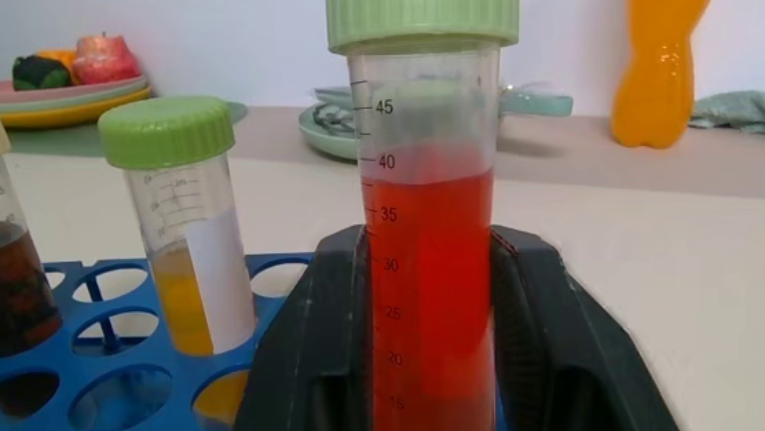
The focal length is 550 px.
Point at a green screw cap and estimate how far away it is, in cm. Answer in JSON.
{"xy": [160, 132], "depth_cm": 12.8}
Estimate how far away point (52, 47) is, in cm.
73.4
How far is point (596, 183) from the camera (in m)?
0.380
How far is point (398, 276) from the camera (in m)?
0.099
